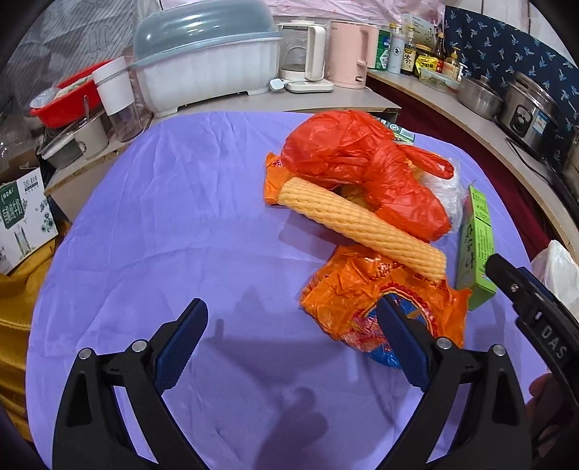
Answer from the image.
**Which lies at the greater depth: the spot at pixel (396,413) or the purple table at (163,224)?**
Looks like the purple table at (163,224).

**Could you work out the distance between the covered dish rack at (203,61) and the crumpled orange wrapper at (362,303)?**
approx 56.7 cm

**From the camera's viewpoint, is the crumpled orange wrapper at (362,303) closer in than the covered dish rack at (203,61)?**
yes

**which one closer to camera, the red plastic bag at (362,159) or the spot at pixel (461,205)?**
That would be the red plastic bag at (362,159).

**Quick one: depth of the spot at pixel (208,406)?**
Depth: 11.0 cm.

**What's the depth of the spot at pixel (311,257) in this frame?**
Close to 18.6 cm.

